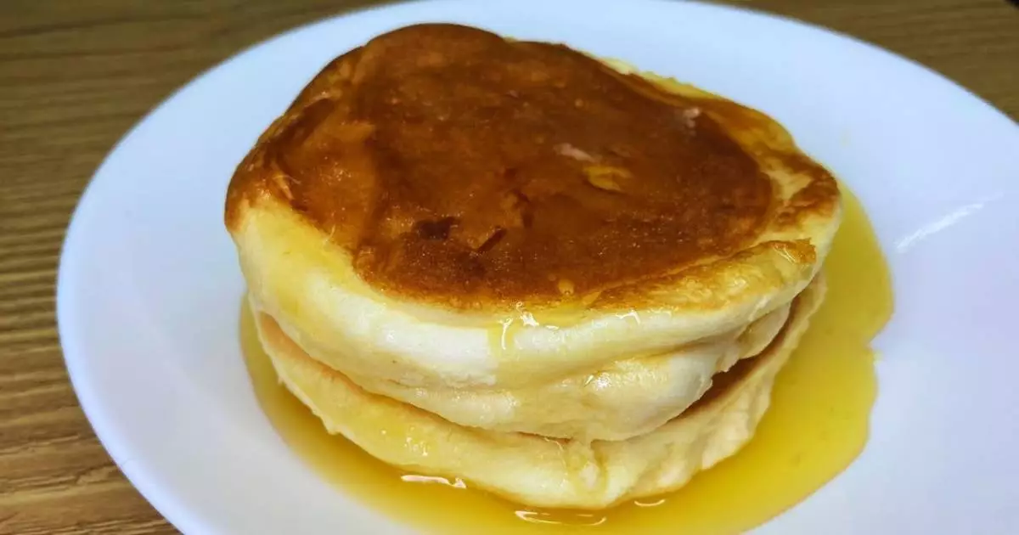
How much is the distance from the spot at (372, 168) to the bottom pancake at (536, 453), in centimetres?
6.0 centimetres
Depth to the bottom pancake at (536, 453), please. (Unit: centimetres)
25.0 centimetres
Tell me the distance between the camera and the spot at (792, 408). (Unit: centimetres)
27.6 centimetres
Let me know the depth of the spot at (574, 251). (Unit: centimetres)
24.2 centimetres
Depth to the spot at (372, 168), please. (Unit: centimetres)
25.6 centimetres
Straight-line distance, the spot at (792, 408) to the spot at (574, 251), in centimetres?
6.4 centimetres
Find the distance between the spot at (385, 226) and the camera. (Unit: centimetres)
24.6 centimetres
